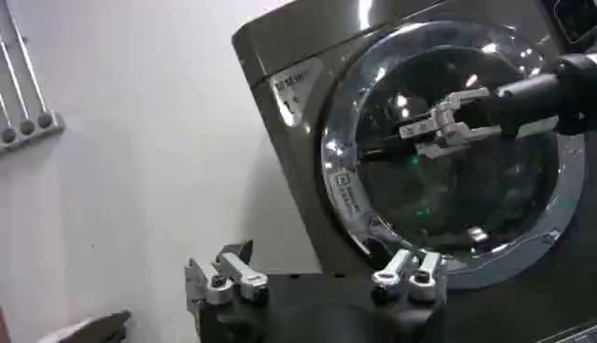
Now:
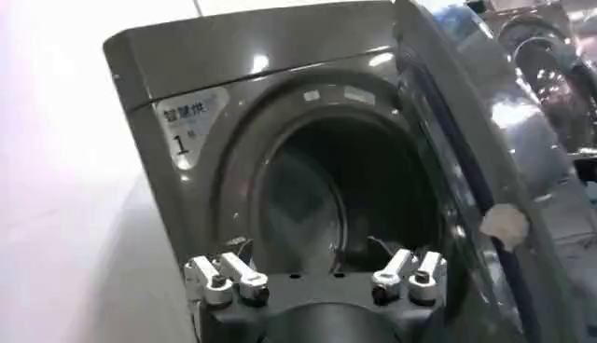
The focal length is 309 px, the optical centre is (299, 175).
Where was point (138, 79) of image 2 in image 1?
[256, 61]
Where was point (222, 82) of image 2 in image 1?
[316, 52]
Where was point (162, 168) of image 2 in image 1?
[278, 127]
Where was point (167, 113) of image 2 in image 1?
[277, 85]
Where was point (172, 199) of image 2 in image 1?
[286, 150]
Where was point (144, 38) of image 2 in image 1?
[256, 28]
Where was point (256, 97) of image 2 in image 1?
[346, 60]
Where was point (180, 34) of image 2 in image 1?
[281, 18]
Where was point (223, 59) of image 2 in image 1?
[316, 32]
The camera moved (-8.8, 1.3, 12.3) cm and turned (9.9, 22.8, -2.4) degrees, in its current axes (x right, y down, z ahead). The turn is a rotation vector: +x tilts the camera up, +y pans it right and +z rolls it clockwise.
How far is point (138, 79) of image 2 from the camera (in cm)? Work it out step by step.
Match in image 1: (256, 61)
Lens distortion: small
Without the rotation = (256, 61) rotated by (-9.9, -22.8, 2.4) degrees = (126, 103)
Disparity in y = 103 - 79 = 24 px
Pixels from centre = 103 - 175 = -72 px
Depth = (focal length * move down - pixels from centre * move ahead) / disparity = (309 * 1.3 - (-72) * 12.3) / 24 = (401.7 - (-885.6)) / 24 = 1287.3 / 24 = 53.6 cm
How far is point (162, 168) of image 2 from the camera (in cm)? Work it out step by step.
Match in image 1: (278, 127)
Lens distortion: small
Without the rotation = (278, 127) rotated by (-9.9, -22.8, 2.4) degrees = (146, 175)
Disparity in x = 146 - 162 = -16 px
Pixels from centre = 146 - 299 = -153 px
Depth = (focal length * move right - pixels from centre * move ahead) / disparity = (309 * (-8.8) - (-153) * 12.3) / (-16) = (-2719.2 - (-1881.9)) / (-16) = -837.3 / (-16) = 52.3 cm
